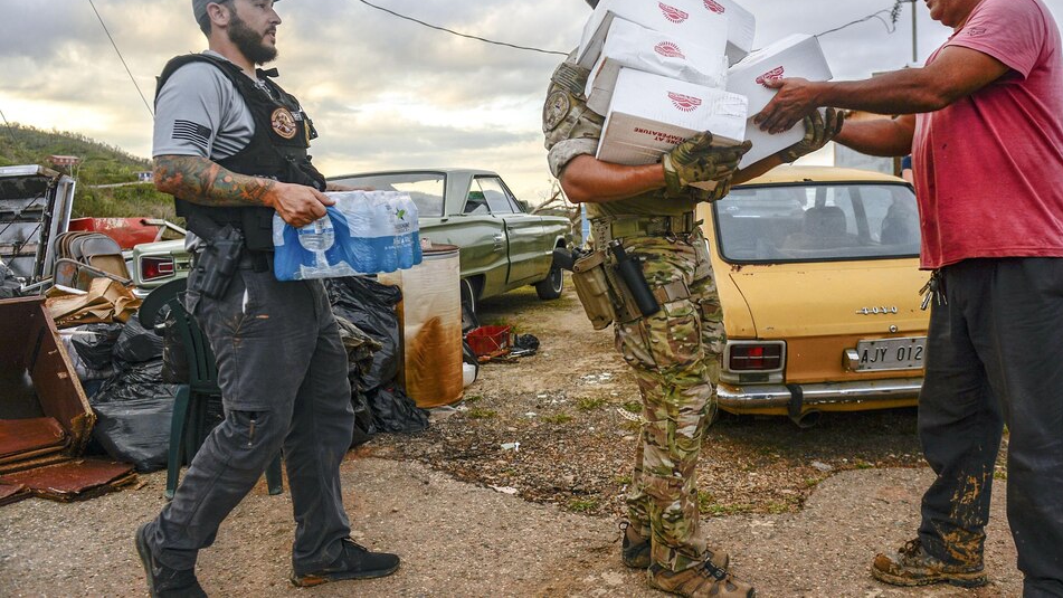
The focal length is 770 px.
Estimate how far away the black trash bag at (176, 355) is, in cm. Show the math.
Opposite edges: (173, 319), (173, 384)
Physical span ≈ 29.3 cm
Apparent span = 384 − 319 = 65 px
Depth = focal length × physical span / apparent span = 770 × 29.3 / 65 = 347.1 cm
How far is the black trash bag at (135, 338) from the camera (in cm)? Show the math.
Opposite edges: (113, 347), (163, 347)
Physical span ≈ 29.2 cm
Apparent span = 163 − 113 = 50 px
Depth = focal length × physical span / apparent span = 770 × 29.2 / 50 = 449.7 cm
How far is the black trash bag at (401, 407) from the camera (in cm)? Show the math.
Opposite edges: (369, 413), (428, 413)
Physical span ≈ 35.1 cm
Apparent span = 428 − 369 = 59 px
Depth = focal length × physical span / apparent span = 770 × 35.1 / 59 = 458.1 cm
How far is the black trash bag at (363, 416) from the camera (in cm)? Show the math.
Opposite edges: (358, 391), (357, 447)
Physical span ≈ 31.0 cm
Apparent span = √((358 − 357)² + (447 − 391)²) = 56 px
Depth = focal length × physical span / apparent span = 770 × 31.0 / 56 = 426.2 cm
